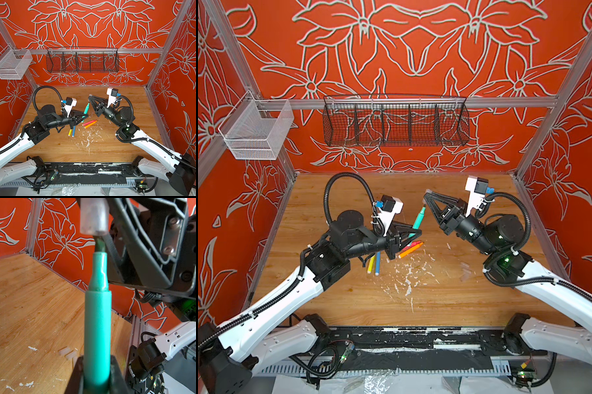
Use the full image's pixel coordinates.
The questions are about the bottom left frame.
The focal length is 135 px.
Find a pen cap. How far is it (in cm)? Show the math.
Position in the image: (92, 208)
Edge pixels: (79, 204), (107, 201)
Size in the image = √((107 - 79)² + (204 - 201)²) = 28 px
Physical size ≈ 1.5 cm
Depth = focal length · physical size / size in the image = 135 · 1.5 / 28 = 7.2 cm
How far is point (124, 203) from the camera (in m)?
0.071
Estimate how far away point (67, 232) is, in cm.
73.1
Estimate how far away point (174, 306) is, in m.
0.213
